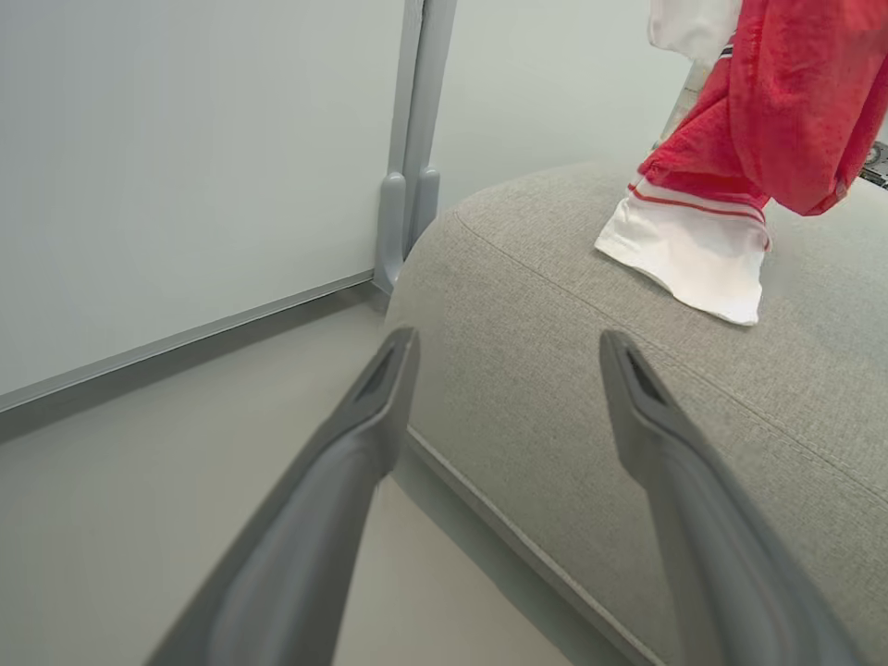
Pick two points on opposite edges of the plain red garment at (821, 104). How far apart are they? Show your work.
Physical size: about 10.7 cm
Endpoints: (719, 61), (878, 129)
Apparent size = sqrt((878 - 719)^2 + (129 - 61)^2) = 173 px
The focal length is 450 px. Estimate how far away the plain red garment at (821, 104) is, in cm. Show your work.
Distance = focal length * physical size / apparent size = 450 * 10.7 / 173 = 27.8 cm
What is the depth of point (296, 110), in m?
0.484
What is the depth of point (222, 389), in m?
0.560
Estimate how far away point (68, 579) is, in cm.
37.0
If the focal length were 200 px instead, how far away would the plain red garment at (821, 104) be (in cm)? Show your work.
Distance = focal length * physical size / apparent size = 200 * 10.7 / 173 = 12.4 cm
